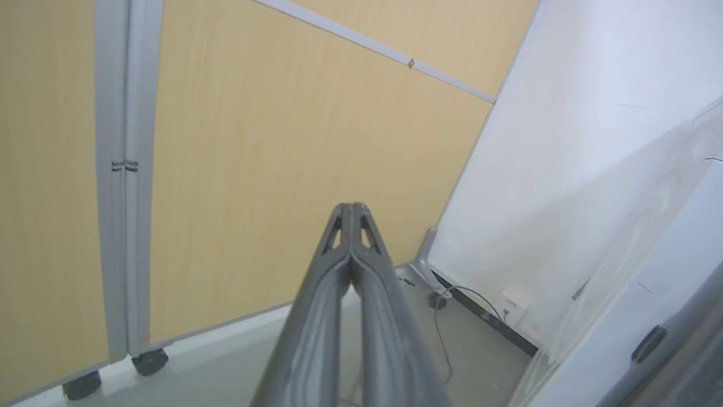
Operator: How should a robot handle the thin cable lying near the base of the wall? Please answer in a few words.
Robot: Grasp it gently, without pulling hard.
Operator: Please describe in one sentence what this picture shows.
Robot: A grey two-fingered gripper points towards light wood-coloured panels with grey metal frames and dark casters, beside a white wall with a cable near its base.
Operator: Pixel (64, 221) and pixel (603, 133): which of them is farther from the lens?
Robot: pixel (603, 133)
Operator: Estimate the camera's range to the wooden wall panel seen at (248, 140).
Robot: 522 mm
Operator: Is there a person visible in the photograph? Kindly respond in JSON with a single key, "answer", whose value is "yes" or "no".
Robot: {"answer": "no"}
